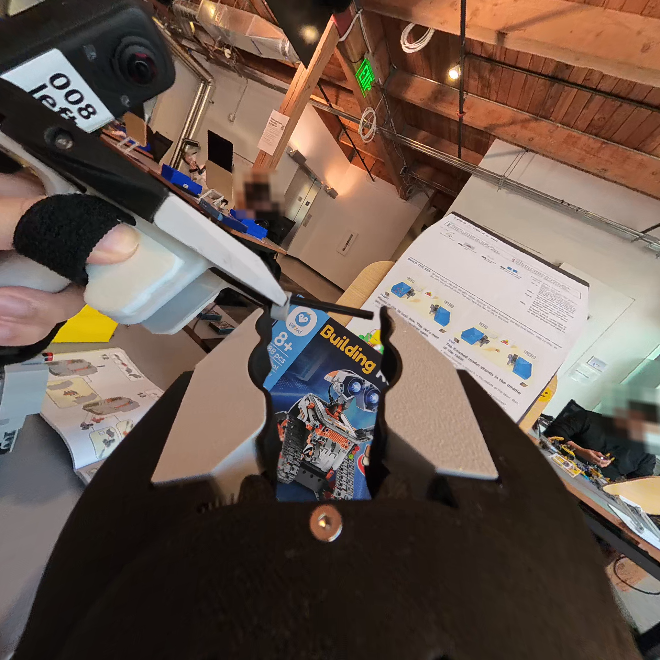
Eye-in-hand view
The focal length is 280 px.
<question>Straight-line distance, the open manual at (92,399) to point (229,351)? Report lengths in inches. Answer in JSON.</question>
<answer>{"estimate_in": 14.0}</answer>
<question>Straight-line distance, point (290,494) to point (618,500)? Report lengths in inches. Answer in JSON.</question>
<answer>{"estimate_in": 76.6}</answer>
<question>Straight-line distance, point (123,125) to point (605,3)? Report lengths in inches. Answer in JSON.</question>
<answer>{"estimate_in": 177.9}</answer>
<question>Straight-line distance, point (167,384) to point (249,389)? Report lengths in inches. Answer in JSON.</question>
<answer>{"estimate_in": 16.7}</answer>
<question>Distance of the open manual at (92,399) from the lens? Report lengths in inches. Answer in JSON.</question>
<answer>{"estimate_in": 13.3}</answer>
